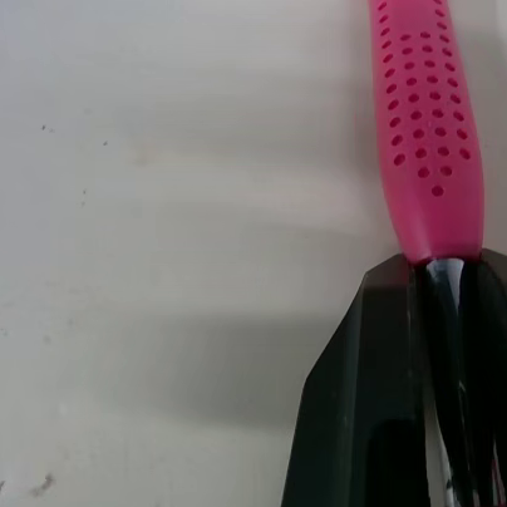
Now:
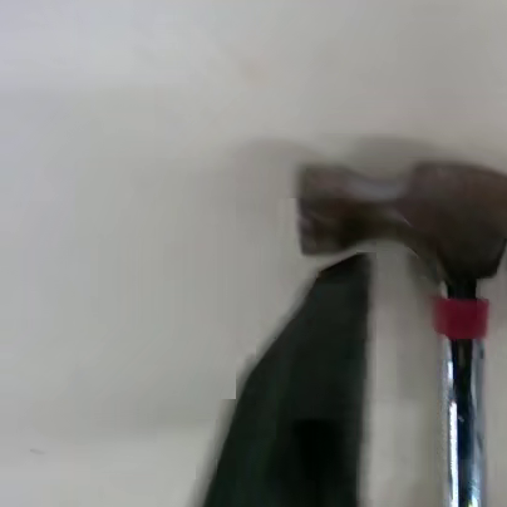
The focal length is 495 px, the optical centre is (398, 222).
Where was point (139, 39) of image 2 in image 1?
[39, 117]
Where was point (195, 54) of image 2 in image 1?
[87, 138]
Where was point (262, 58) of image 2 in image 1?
[152, 151]
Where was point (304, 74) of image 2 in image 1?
[188, 172]
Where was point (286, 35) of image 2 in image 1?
[184, 134]
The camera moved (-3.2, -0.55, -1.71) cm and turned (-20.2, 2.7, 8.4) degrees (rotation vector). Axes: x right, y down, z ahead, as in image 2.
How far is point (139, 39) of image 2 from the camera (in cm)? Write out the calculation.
Match in image 1: (39, 117)
Lens distortion: too large to triangulate
Depth by eye ~ 10.9 cm
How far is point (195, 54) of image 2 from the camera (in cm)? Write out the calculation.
Match in image 1: (87, 138)
Lens distortion: too large to triangulate
Depth by eye ~ 10.9 cm
